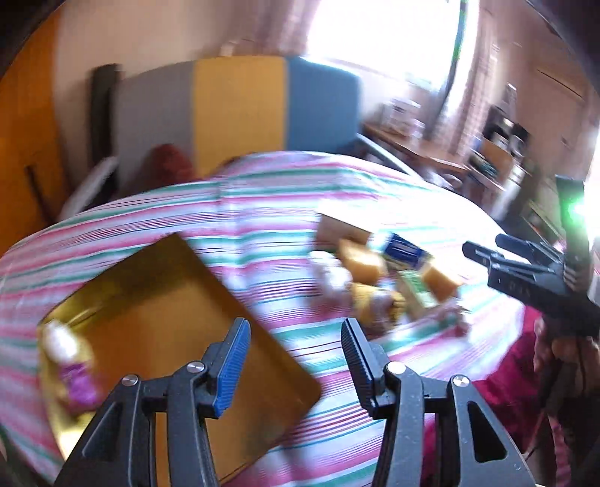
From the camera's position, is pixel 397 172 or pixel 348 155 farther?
pixel 348 155

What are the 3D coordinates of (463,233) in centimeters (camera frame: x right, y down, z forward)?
(40.4, -6.4, 44.9)

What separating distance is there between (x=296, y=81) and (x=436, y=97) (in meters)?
0.99

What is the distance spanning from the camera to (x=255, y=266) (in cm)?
32.1

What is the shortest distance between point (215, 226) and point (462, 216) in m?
0.62

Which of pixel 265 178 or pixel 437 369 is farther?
pixel 265 178

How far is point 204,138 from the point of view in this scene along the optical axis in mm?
750

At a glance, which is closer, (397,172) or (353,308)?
(353,308)

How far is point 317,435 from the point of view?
17.7cm

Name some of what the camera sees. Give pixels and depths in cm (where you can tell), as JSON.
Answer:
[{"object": "purple wrapper", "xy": [79, 382]}, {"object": "striped cloth", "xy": [263, 210], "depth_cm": 41.0}, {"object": "green-labelled packet", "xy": [416, 292], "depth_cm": 28.7}, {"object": "gold tray", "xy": [180, 300], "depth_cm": 26.7}, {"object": "pale box", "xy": [341, 225], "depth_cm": 34.8}, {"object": "dark blue packet", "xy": [403, 249], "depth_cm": 34.2}]

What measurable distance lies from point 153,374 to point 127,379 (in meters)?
0.19

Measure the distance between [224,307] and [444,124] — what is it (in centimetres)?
161.4

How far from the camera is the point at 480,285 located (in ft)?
1.12

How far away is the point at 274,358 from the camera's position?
0.22 meters

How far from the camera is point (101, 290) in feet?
0.76

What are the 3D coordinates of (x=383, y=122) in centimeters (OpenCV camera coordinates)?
(48.5, -76.9, 105.4)

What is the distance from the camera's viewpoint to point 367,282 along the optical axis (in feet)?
1.04

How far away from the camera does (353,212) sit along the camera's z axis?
1.185 ft
